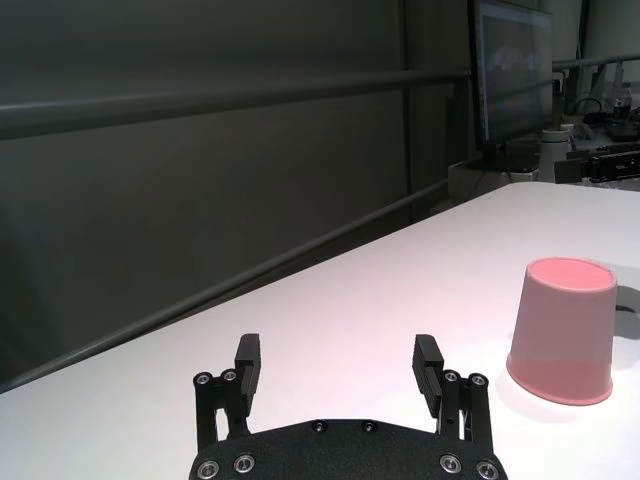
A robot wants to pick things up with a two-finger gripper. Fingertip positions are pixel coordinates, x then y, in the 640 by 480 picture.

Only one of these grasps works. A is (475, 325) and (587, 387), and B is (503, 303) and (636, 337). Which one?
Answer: B

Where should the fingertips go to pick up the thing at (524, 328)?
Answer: [[504, 303], [634, 327]]

